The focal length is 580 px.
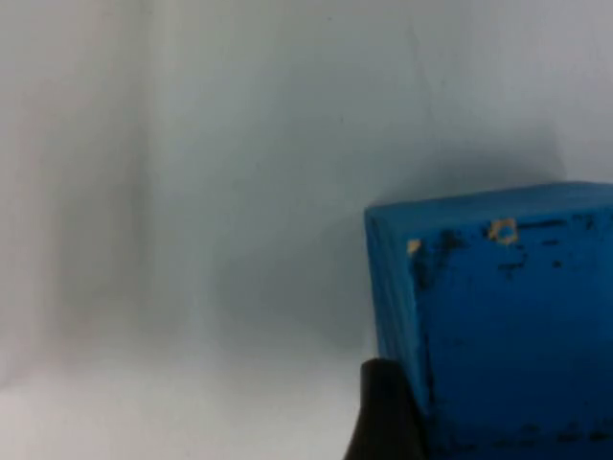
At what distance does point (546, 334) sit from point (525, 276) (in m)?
0.010

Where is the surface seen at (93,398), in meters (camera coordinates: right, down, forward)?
(-0.052, 0.037, 0.144)

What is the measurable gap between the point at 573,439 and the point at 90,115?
0.119 meters

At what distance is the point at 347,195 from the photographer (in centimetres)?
14.2

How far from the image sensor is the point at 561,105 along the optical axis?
0.142 meters

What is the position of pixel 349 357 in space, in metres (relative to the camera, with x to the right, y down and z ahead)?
(0.011, 0.028, 0.146)

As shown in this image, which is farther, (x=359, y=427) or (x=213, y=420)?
(x=213, y=420)

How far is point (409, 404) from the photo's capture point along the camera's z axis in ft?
0.314

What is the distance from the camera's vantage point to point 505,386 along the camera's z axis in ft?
0.316

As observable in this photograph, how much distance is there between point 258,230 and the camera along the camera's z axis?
14.2 centimetres

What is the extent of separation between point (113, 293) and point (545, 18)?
0.122 meters

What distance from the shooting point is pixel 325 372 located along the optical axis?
5.77 inches

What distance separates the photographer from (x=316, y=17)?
13.7cm

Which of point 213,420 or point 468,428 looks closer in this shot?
point 468,428

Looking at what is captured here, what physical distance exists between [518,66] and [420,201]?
0.040 metres

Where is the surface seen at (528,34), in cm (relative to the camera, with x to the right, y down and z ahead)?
(5.3, -5.0, 14.0)

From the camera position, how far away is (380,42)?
13.8 cm

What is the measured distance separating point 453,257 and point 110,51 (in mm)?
93

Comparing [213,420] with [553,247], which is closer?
[553,247]

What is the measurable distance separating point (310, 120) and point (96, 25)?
0.175 feet

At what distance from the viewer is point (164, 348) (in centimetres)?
14.4
